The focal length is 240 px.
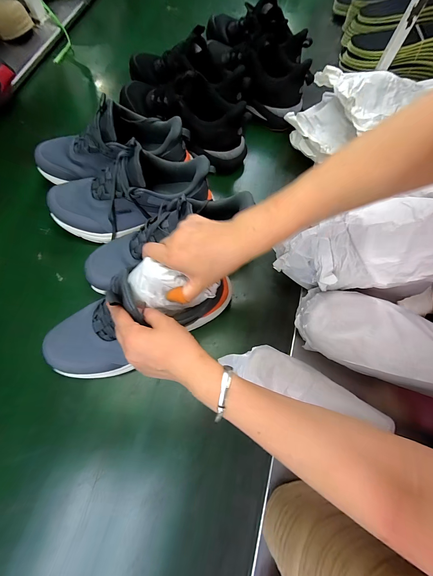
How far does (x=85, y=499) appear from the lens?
34.7 cm

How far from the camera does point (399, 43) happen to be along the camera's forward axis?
54.5cm

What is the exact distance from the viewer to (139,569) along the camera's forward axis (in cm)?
33.5

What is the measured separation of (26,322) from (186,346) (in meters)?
0.502

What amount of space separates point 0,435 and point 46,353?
0.531 ft

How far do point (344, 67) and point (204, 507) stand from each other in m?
1.015

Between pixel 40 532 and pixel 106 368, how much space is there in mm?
226

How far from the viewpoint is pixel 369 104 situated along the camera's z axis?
1.747ft

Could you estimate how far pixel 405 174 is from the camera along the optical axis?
21.8cm

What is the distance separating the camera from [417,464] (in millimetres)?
192

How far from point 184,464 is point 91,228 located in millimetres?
458

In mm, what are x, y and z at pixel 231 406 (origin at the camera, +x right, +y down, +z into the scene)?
(14, 115, 237)

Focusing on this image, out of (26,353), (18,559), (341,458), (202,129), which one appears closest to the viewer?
(341,458)

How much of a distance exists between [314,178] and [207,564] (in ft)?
1.689

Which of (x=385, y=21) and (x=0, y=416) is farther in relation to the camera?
(x=385, y=21)

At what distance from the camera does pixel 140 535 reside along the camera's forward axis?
1.133ft

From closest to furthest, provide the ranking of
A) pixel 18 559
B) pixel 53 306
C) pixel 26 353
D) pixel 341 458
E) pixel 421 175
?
pixel 341 458, pixel 421 175, pixel 18 559, pixel 26 353, pixel 53 306

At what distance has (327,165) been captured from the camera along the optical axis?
9.04 inches

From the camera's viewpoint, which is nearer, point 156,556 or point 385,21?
point 156,556

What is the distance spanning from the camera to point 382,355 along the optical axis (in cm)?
29.7

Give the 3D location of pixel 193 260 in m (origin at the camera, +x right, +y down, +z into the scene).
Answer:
(-0.025, -0.031, 0.271)

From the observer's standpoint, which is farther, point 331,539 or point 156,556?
point 156,556

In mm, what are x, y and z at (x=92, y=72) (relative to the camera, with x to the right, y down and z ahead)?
(-358, -623, 704)
